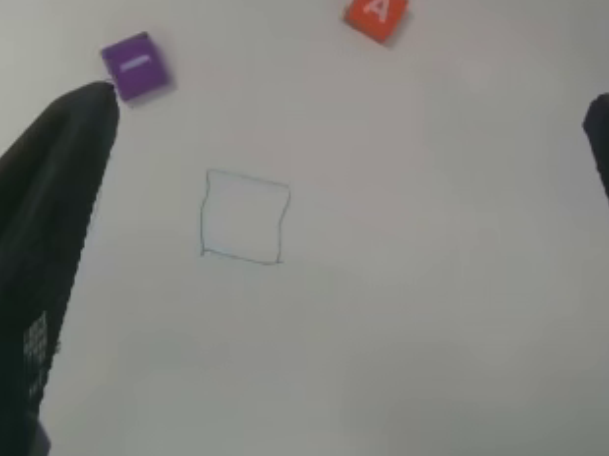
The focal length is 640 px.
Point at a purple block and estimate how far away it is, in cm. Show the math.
Location: (134, 59)
Opposite edges: (124, 39), (145, 92)
Apparent size = √((145 − 124)² + (92 − 39)²) = 57 px
Actual size ≈ 3.3 cm
Depth = focal length × actual size ÷ apparent size = 640 × 3.3 ÷ 57 = 37.1 cm
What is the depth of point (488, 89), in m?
0.407
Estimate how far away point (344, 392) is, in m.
0.363
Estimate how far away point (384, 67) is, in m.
0.401
